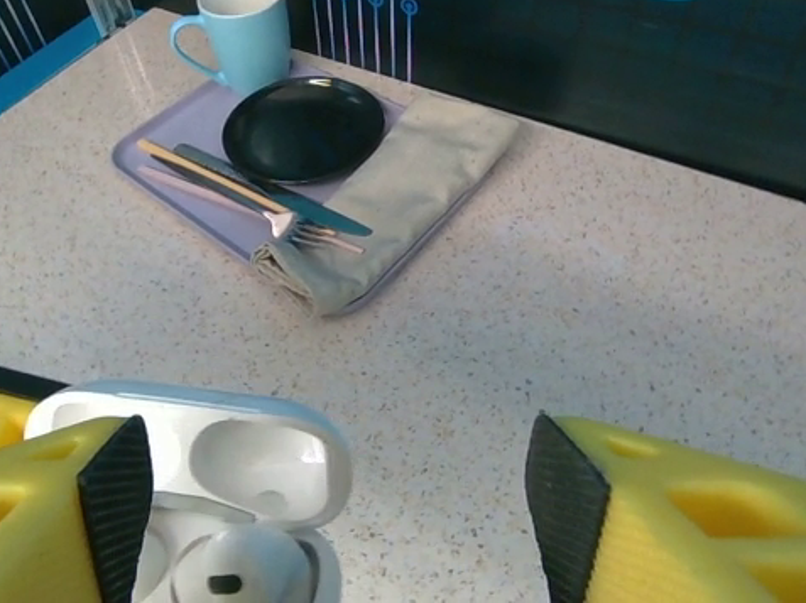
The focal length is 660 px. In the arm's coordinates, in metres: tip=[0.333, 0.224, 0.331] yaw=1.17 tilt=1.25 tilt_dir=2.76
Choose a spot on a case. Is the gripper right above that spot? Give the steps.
Case: at (227, 455)
Where the gripper would land: (353, 525)
Offset right in the picture ≈ -0.021 m
Offset up in the picture ≈ 0.009 m
Picture right, in the arm's axes = (cos(yaw), sin(yaw)) = (cos(1.17), sin(1.17)) = (0.390, 0.921)
Picture up, in the arm's axes = (-sin(yaw), cos(yaw)) = (-0.921, 0.390)
Move = offset right * picture right + offset up * picture up = -0.021 * (0.390, 0.921) + 0.009 * (-0.921, 0.390) = (-0.016, -0.016) m
New position = tip + move = (0.333, 0.224) + (-0.016, -0.016) = (0.317, 0.208) m
Length of the move = sqrt((-0.016)^2 + (-0.016)^2) = 0.023 m
Lined up (within 0.02 m)? 0.023 >= 0.02, so no
